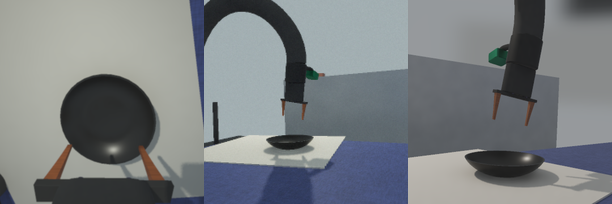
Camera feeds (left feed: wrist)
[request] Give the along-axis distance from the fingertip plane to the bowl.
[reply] Roughly 9.6 centimetres.
